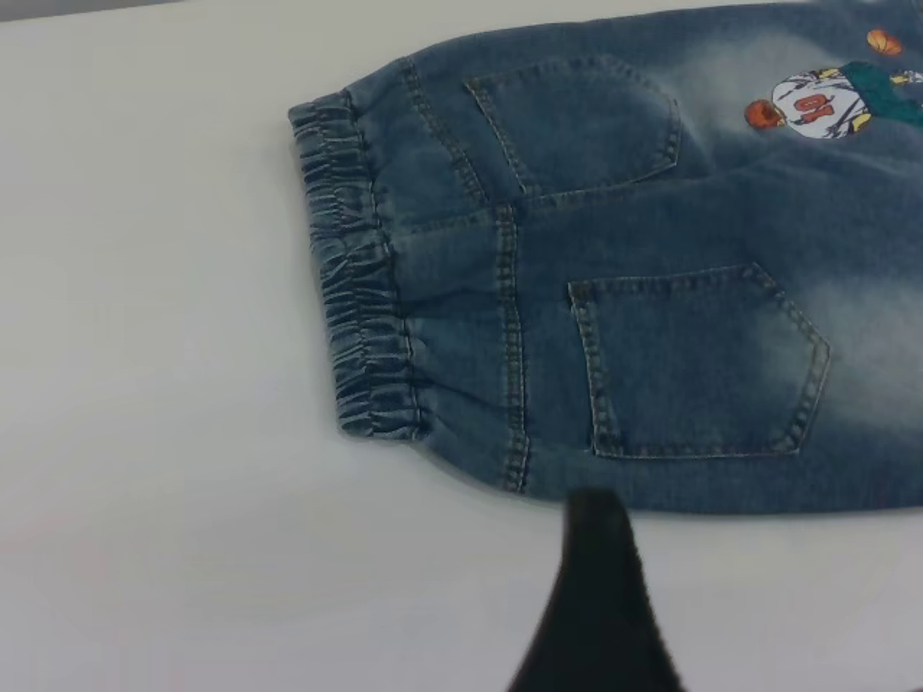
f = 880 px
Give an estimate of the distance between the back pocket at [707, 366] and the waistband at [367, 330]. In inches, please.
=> 7.6 inches
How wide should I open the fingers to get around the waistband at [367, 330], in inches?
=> 1.7 inches
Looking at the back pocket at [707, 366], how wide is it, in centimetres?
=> 13.9 centimetres
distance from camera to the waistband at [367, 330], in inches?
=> 19.6 inches
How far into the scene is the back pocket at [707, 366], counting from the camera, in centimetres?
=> 49.6 centimetres
